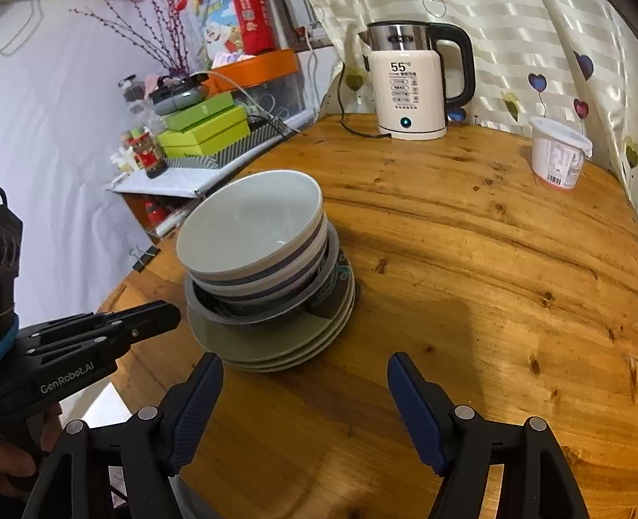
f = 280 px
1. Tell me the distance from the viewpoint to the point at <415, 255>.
26.7 cm
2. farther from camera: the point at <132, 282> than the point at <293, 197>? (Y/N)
Y
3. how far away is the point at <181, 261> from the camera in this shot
16.8 cm
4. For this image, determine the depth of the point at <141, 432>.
5.7 cm
